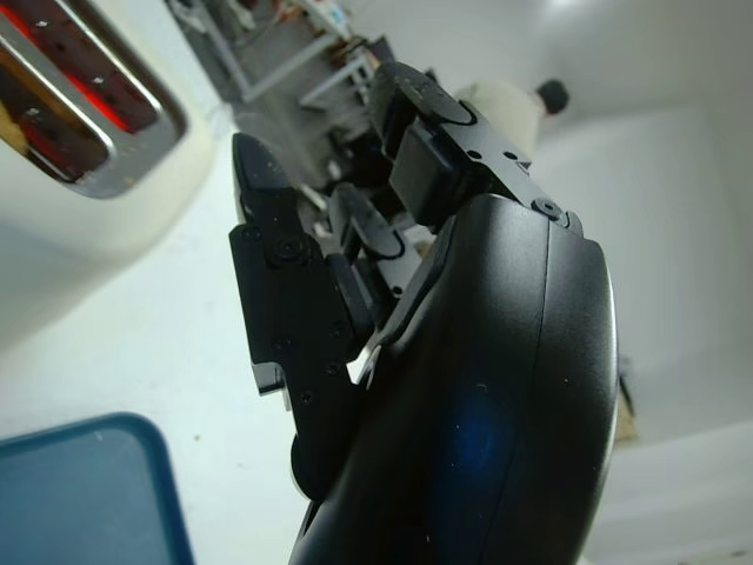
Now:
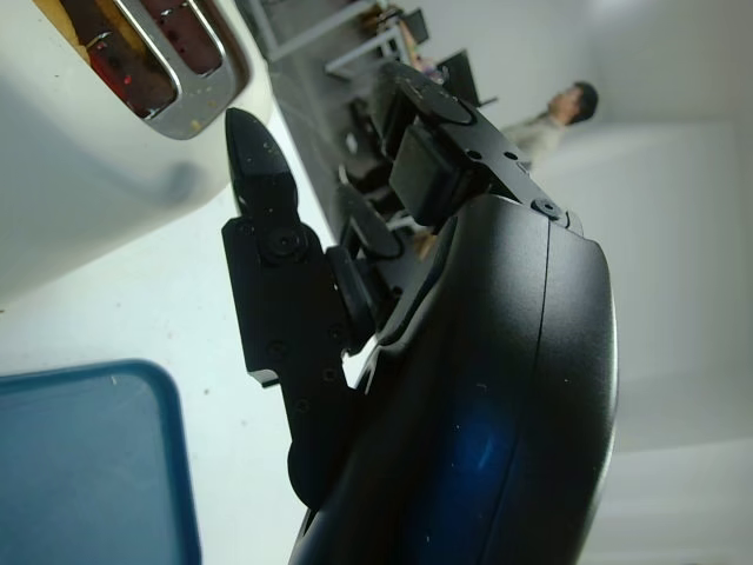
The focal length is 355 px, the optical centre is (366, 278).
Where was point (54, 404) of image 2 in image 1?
[39, 467]
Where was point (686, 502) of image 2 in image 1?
[717, 486]
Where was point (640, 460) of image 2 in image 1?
[664, 450]
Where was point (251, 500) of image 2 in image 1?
[255, 544]
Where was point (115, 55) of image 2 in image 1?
[51, 127]
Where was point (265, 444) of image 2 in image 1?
[265, 483]
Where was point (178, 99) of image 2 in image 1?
[109, 160]
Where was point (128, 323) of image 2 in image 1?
[110, 376]
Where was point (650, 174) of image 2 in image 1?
[627, 164]
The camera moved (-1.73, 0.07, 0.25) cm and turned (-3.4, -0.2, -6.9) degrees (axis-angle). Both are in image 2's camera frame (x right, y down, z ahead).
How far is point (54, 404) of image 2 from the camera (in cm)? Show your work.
In image 1: (39, 467)
Lens distortion: too large to triangulate
Estimated depth ≈ 18.9 cm
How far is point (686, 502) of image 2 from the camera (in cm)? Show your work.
In image 1: (717, 486)
Lens distortion: too large to triangulate
Estimated depth ≈ 256.5 cm
